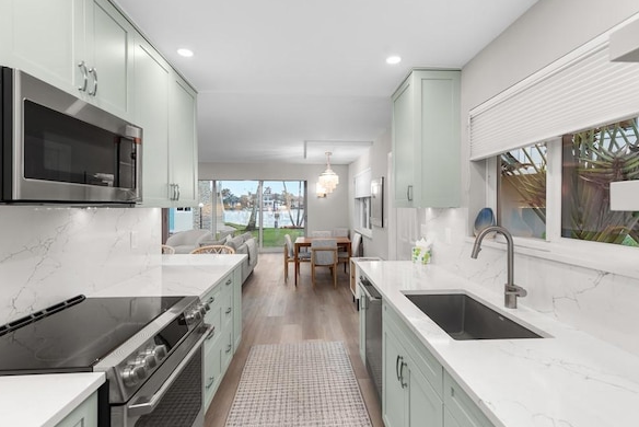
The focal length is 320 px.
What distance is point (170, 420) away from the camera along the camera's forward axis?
1373mm

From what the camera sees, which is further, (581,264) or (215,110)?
(215,110)

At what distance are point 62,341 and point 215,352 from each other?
1.16 metres

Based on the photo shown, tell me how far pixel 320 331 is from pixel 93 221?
2545 millimetres

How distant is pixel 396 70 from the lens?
7.97 ft

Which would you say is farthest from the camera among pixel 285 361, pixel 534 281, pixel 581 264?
pixel 285 361

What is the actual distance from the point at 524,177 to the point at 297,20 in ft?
5.14

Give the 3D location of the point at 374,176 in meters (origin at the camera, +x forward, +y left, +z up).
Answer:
(5.71, -0.98, 0.65)

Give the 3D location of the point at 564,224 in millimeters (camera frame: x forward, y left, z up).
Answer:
(1530, -1171, -55)

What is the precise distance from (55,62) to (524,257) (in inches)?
89.3

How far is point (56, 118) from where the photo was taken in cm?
116

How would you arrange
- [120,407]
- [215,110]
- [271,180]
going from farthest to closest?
[271,180], [215,110], [120,407]

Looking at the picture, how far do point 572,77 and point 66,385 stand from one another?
215cm

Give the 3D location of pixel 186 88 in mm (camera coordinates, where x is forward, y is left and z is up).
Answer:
(2686, 1091, 1030)

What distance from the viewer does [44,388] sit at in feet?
3.03

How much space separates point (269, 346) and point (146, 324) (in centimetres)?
208

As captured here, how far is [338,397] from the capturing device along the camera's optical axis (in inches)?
94.5

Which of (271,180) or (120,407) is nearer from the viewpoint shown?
(120,407)

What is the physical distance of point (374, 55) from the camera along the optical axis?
7.16 feet

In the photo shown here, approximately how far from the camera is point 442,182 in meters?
2.36

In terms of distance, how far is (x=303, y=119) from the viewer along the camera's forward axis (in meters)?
4.19

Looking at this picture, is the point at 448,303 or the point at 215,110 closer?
the point at 448,303

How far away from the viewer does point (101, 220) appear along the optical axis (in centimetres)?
198
